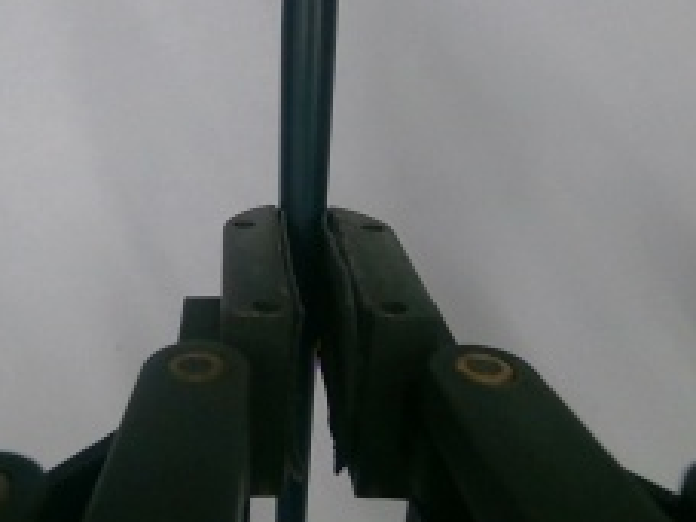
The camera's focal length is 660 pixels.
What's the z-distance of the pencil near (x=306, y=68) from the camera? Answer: 8.6 centimeters
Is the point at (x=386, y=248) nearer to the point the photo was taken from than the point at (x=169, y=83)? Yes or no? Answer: Yes
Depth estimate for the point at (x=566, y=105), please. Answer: 18.2 centimeters
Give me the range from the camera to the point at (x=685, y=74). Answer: 18.6 centimeters
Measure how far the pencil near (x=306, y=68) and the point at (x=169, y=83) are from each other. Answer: 9.8 centimeters
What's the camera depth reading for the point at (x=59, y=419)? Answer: 15.8 centimeters
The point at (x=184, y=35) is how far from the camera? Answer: 17.4 centimeters
